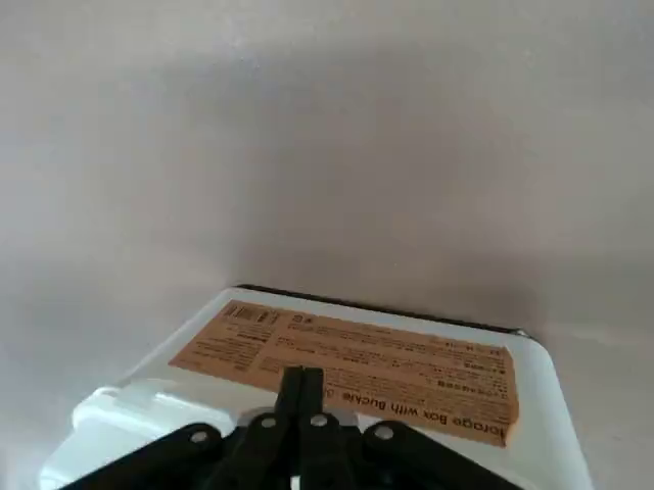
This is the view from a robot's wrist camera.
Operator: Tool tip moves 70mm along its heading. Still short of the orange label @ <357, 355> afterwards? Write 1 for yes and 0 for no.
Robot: 0
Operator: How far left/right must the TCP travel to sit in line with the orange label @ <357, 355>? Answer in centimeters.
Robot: Right: 2cm
